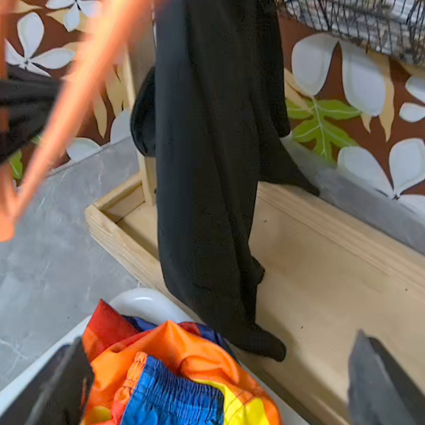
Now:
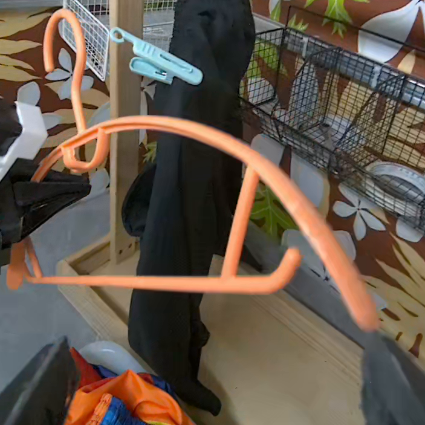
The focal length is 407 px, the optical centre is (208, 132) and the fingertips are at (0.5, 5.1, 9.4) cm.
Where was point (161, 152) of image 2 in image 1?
[162, 35]
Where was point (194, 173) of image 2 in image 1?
[215, 60]
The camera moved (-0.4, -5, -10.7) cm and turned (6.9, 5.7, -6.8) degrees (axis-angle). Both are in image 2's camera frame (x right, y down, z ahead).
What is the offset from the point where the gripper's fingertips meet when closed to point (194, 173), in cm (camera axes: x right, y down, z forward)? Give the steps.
In image 1: (215, 60)
Lens distortion: small, but non-square pixels can throw off triangulation
Estimated depth ≈ 35.1 cm
Right of the camera ≈ -1.3 cm
Down from the camera ≈ 3.3 cm
Offset = (right, down, depth) - fingertips = (-1.3, 3.3, 35.1) - (0.5, 5.1, 9.4) = (-1.8, -1.8, 25.7) cm
Between the fingers? no
